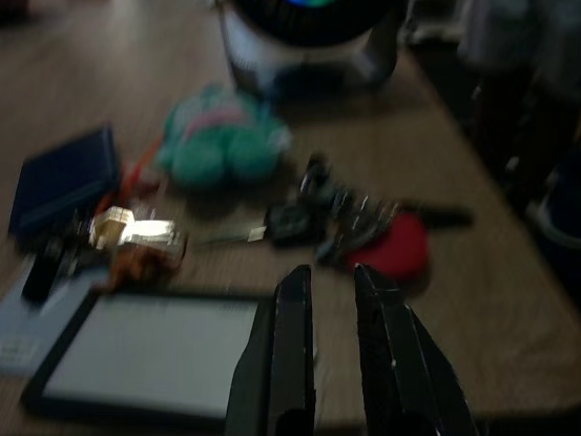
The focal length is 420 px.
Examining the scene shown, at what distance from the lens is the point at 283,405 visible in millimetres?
65

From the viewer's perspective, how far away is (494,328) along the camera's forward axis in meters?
0.18

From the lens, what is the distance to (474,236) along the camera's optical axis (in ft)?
0.73

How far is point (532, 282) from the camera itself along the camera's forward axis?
200 mm

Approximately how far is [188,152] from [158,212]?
0.04 m

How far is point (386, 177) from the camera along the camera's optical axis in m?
0.27

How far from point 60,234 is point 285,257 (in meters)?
0.13

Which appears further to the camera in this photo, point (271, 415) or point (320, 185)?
point (320, 185)

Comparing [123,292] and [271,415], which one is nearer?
[271,415]

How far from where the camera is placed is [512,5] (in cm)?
85.2

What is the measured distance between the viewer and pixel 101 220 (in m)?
0.25

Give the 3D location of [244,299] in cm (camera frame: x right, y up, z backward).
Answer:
(-2.1, -3.9, -20.2)

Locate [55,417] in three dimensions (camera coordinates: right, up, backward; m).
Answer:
(-0.091, -0.077, -0.166)

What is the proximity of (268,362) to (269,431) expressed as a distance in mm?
13

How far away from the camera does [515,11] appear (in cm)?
85.2

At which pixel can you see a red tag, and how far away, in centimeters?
(395,252), 21.3 centimeters

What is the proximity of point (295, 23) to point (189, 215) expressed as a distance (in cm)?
15.9

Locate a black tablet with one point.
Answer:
(144, 349)

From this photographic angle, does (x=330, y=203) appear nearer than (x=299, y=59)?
Yes
